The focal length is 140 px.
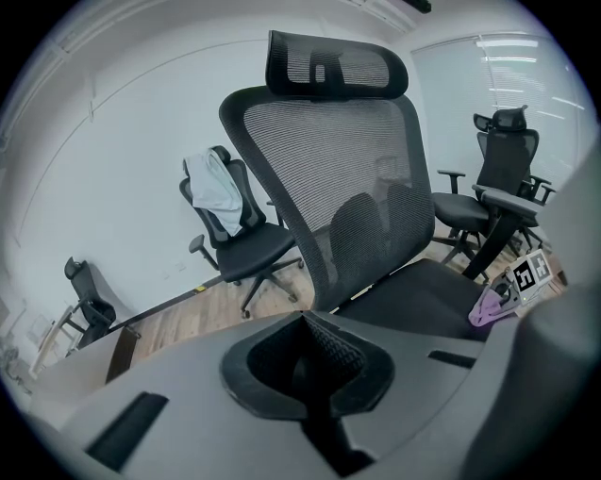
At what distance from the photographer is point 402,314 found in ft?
1.04

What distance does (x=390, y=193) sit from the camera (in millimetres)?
303

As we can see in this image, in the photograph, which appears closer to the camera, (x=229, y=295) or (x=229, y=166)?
(x=229, y=166)

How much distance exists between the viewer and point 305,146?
238mm

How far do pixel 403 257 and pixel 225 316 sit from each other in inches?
47.51

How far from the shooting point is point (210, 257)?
787mm

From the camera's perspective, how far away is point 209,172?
84.2cm

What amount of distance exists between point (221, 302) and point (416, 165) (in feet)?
4.94

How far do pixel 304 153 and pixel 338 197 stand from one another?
0.350 ft

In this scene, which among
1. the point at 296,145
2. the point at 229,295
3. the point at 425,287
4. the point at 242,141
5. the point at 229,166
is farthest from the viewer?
the point at 229,295

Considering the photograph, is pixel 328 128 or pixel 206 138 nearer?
pixel 328 128

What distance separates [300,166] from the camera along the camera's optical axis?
24.2 centimetres

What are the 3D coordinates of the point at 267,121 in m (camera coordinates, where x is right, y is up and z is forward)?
(-0.059, 0.216, 0.211)

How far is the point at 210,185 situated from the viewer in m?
0.85

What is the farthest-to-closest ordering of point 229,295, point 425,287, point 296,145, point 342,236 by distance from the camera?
point 229,295, point 425,287, point 342,236, point 296,145

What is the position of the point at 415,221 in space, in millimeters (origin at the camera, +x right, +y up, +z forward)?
(327, 55, 340)

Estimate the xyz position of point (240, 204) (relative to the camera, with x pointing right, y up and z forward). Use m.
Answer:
(-0.446, 0.267, 0.991)

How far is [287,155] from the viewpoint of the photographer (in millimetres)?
232

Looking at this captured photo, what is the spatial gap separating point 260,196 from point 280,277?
0.69 metres

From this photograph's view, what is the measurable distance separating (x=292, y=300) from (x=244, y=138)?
3.114 ft

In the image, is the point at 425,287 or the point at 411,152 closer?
the point at 411,152

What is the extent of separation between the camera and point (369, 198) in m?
0.29

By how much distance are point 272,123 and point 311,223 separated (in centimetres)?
20.3
